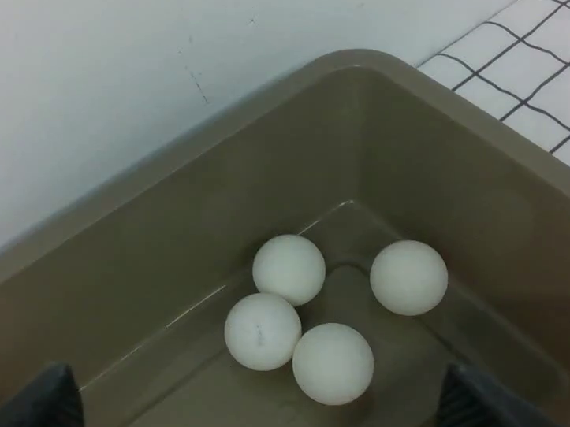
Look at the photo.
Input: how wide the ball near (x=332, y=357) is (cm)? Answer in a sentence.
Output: The true width of the ball near (x=332, y=357) is 3.9 centimeters.
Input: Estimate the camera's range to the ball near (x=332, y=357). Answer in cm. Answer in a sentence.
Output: The camera depth at the ball near (x=332, y=357) is 33.9 centimeters.
